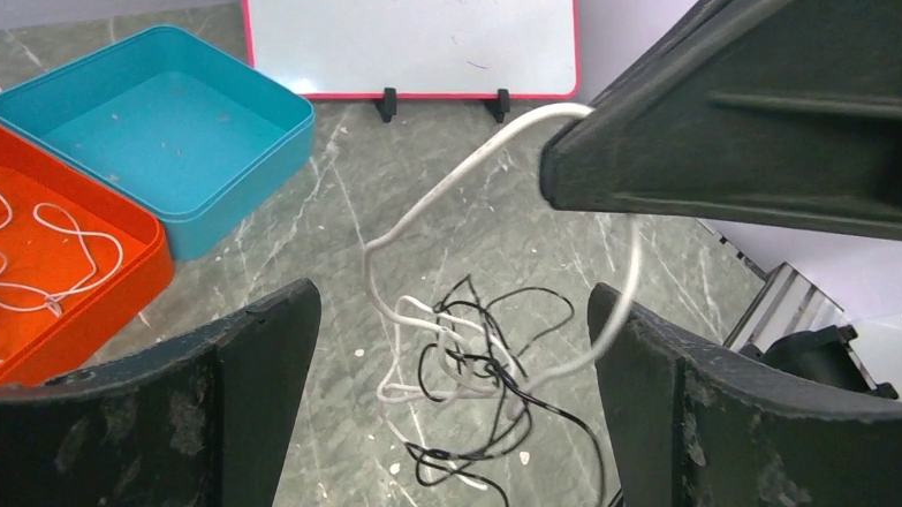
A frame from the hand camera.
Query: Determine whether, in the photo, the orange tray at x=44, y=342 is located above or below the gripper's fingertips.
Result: The orange tray at x=44, y=342 appears below the gripper's fingertips in the photo.
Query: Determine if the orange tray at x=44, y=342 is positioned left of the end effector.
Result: Yes.
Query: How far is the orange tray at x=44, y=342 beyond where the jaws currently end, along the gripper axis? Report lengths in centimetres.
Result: The axial distance from the jaws to the orange tray at x=44, y=342 is 5.3 centimetres.
